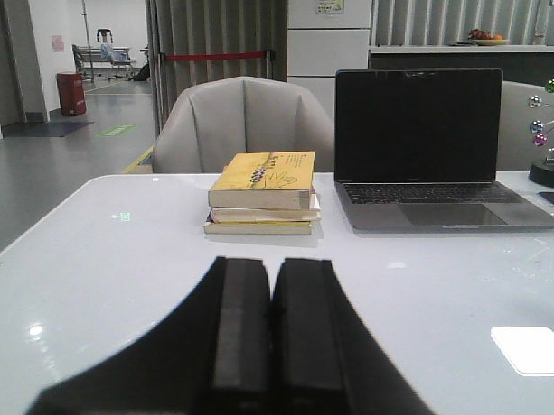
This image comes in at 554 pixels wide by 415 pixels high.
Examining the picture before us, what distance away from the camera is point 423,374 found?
376mm

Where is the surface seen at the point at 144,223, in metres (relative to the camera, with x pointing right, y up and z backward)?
(-0.201, -0.024, -0.672)

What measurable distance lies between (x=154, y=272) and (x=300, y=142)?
26.91 inches

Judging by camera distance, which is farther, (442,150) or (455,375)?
(442,150)

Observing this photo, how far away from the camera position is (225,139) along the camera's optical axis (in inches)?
45.14

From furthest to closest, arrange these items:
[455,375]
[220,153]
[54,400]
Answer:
[220,153]
[455,375]
[54,400]

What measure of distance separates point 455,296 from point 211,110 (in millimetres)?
818

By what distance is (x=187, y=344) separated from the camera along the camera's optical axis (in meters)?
0.080

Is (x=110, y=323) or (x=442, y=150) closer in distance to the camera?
(x=110, y=323)

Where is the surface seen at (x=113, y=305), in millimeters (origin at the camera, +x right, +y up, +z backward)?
(-172, -103, -471)

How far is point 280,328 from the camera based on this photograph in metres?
0.088

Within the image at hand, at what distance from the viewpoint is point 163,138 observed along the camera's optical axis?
1.060 meters

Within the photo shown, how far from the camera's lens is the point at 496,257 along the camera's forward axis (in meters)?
0.567

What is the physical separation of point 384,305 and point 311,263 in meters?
0.380

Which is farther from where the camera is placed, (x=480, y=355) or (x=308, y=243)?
(x=308, y=243)

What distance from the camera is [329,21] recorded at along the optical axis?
303.9 cm

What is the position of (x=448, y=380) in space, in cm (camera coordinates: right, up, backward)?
(13.9, -14.0, -37.0)

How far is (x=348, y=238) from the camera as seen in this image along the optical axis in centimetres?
62.0

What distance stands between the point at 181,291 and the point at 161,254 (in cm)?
9.8

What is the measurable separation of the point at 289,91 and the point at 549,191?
2.099ft

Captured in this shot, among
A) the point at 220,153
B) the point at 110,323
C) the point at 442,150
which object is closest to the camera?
the point at 110,323

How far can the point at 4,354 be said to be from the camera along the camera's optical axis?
1.312ft

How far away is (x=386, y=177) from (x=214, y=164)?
1.594 feet
